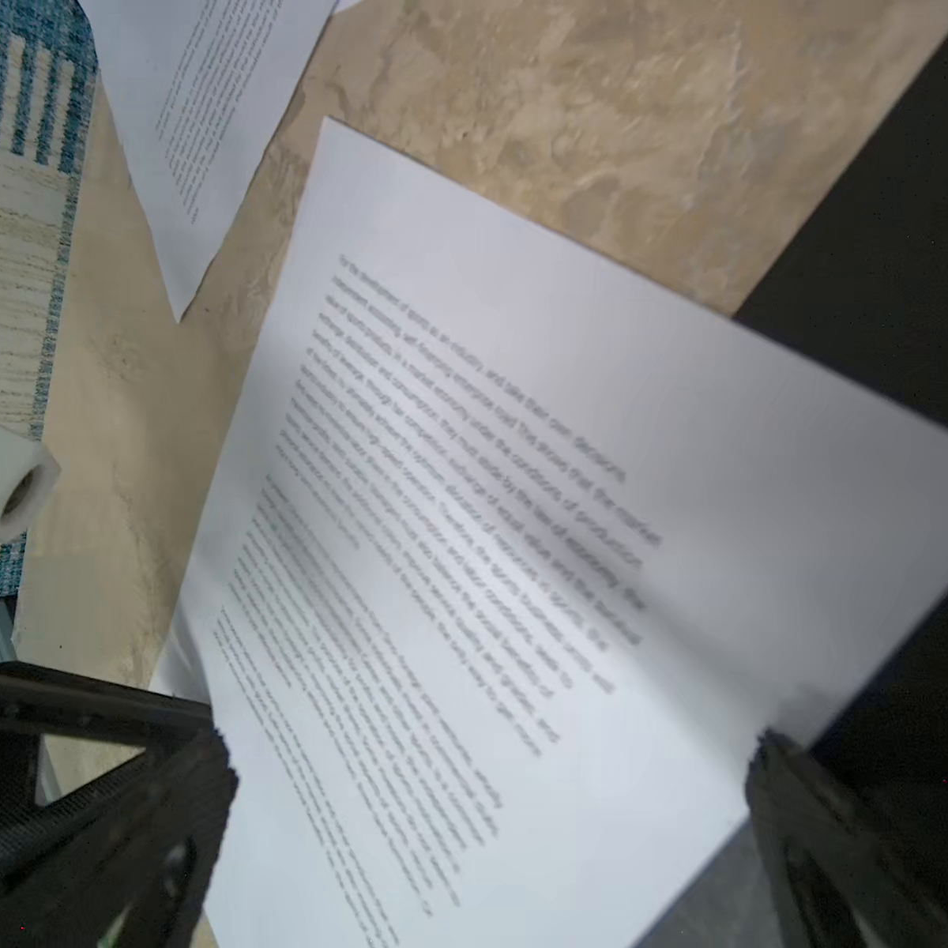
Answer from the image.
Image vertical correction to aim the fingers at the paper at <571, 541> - Up.
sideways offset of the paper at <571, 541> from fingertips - 2cm right.
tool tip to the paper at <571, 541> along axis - 4cm.
